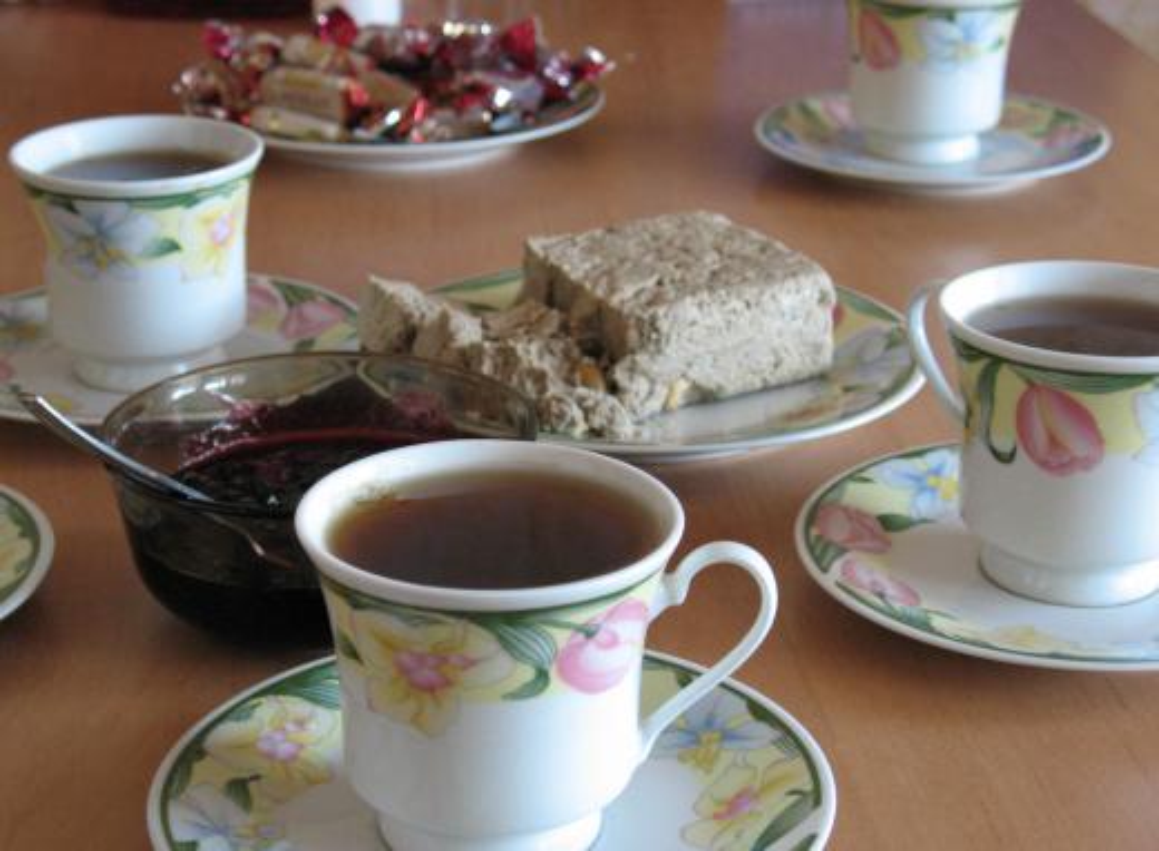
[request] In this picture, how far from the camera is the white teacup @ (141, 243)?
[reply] 82.5 centimetres
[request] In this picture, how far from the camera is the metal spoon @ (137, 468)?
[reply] 69.1 centimetres
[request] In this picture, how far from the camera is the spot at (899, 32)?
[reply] 102.4 centimetres
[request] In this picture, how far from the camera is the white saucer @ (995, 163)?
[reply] 105.3 centimetres
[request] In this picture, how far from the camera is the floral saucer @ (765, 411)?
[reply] 82.9 centimetres
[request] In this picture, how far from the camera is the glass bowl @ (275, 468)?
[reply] 71.2 centimetres
